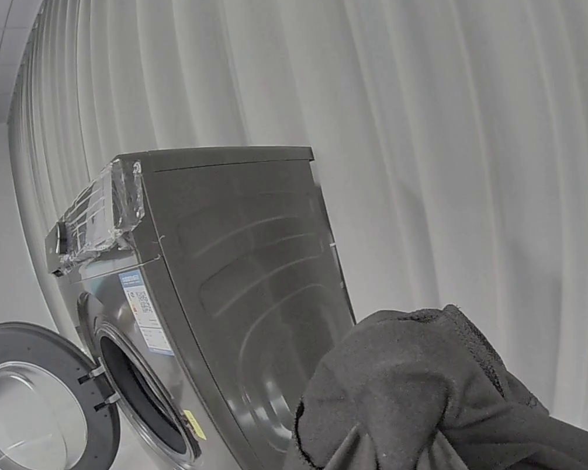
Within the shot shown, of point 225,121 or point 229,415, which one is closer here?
point 229,415

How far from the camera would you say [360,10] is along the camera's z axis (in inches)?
21.29

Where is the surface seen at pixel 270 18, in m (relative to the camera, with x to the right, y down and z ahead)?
(-0.088, -0.536, 0.695)

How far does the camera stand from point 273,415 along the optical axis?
439 millimetres

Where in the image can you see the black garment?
(482, 424)

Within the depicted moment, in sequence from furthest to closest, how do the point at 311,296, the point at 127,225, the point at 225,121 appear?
the point at 225,121, the point at 311,296, the point at 127,225

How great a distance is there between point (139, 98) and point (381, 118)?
3.053ft

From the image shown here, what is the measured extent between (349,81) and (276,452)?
0.70 meters

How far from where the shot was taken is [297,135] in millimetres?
731

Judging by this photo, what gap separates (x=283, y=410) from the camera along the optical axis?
45.7cm

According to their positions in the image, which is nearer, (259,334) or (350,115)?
(259,334)

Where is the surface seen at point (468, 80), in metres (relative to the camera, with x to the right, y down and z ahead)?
(0.297, -0.294, 0.460)

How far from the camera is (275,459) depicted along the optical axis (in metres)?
0.42

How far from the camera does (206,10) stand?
0.85 meters

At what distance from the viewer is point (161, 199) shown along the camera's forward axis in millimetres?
375

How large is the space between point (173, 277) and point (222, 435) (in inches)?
8.64

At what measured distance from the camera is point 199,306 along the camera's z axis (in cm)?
39.0

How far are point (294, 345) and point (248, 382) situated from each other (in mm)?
117
